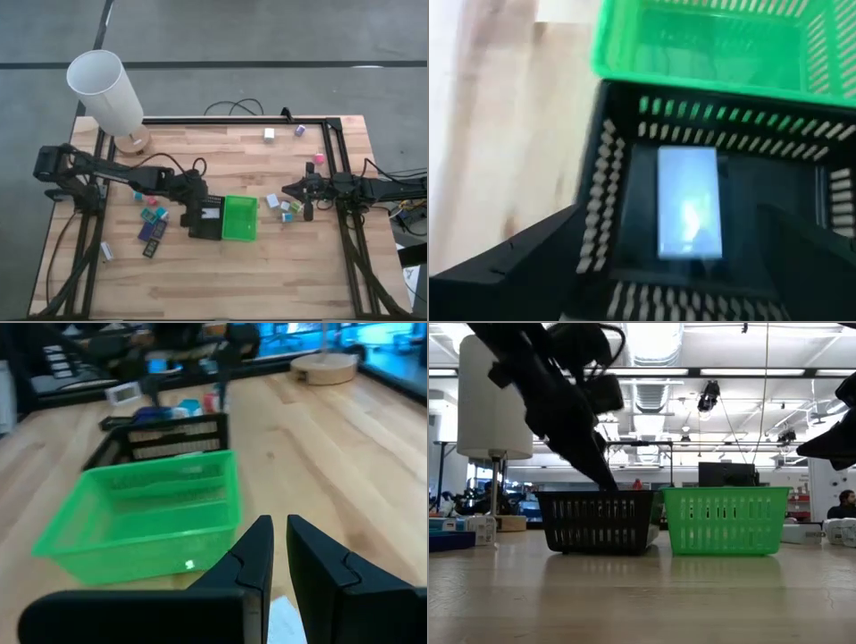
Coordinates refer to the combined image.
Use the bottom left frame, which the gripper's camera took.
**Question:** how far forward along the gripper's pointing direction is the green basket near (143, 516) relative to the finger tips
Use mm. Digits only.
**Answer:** 182

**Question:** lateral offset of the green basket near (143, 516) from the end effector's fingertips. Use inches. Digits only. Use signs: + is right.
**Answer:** -5.2

